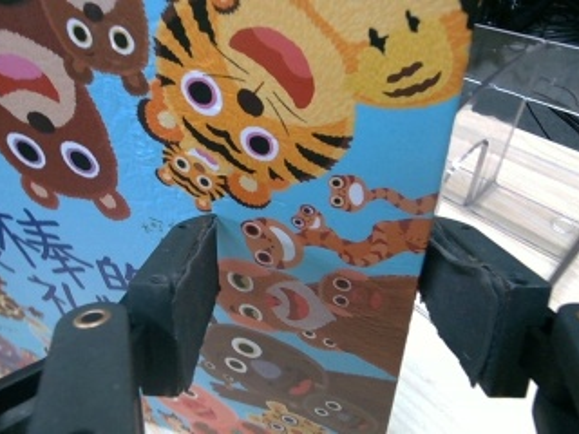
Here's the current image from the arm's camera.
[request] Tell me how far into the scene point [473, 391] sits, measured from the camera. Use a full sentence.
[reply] The camera is separated from point [473, 391] by 23 cm.
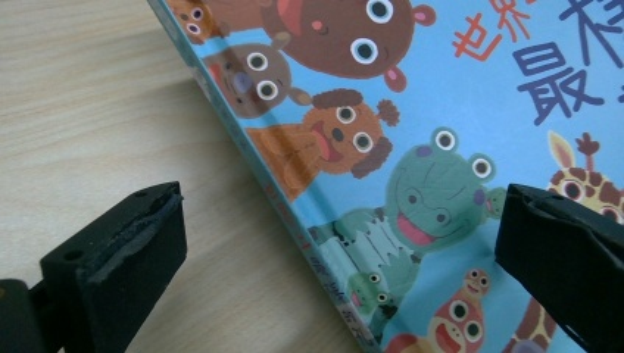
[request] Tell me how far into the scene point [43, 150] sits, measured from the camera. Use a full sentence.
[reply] The camera is separated from point [43, 150] by 11 cm.
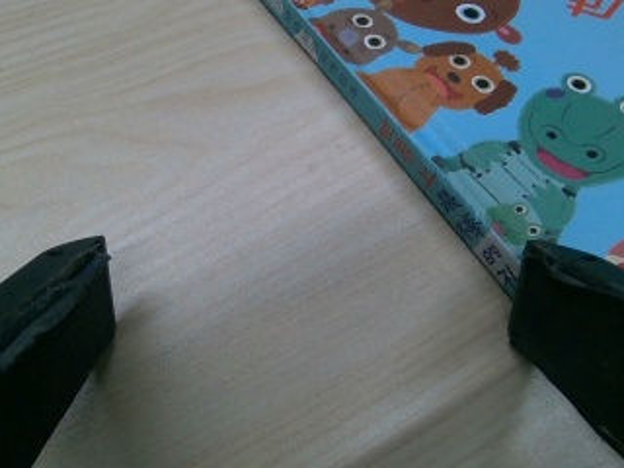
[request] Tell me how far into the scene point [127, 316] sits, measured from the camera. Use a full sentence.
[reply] The camera is separated from point [127, 316] by 10 cm.
